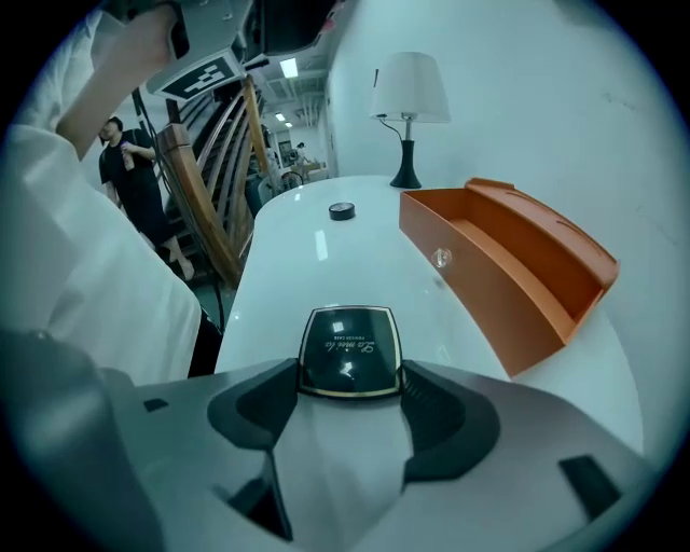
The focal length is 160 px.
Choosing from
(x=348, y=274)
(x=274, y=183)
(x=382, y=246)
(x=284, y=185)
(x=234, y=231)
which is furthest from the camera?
(x=284, y=185)

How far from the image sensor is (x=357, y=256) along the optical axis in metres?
0.205

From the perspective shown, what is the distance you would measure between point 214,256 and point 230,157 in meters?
1.184

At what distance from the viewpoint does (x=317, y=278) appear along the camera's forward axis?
18.2 cm

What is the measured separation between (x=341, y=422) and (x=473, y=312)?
135mm

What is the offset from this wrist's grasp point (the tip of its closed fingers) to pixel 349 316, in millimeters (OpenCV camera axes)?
(8, -26, 11)

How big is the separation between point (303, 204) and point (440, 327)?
15.89 inches

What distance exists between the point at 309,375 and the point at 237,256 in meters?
1.597

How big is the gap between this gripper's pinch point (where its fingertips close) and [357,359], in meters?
0.018

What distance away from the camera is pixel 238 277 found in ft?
4.264

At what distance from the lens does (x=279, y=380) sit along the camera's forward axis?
2.77 inches

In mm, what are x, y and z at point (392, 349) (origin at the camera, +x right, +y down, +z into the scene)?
(28, 44, 97)

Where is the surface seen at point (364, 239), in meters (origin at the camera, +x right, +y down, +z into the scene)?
(0.024, -0.058, 0.232)

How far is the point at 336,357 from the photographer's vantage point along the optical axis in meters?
0.096

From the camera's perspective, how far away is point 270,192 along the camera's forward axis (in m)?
2.319

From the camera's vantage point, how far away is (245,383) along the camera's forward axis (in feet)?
0.177

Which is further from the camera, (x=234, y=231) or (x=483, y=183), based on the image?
(x=234, y=231)

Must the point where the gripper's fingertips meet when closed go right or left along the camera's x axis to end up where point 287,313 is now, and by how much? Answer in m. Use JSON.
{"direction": "left", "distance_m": 0.052}

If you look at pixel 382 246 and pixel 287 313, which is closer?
pixel 287 313

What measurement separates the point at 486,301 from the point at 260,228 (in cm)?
38.5

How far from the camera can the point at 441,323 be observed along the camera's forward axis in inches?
4.96

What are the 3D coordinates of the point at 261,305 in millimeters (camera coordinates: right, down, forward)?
(-93, 27, 161)

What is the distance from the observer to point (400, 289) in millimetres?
159

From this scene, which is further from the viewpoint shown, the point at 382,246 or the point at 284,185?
the point at 284,185

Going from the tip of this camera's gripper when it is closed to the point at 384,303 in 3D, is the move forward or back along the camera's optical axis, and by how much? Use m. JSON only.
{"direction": "forward", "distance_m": 0.043}

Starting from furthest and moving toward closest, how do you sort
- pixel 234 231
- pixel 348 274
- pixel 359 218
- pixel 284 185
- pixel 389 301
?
pixel 284 185
pixel 234 231
pixel 359 218
pixel 348 274
pixel 389 301

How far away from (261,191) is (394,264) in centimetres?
256.0
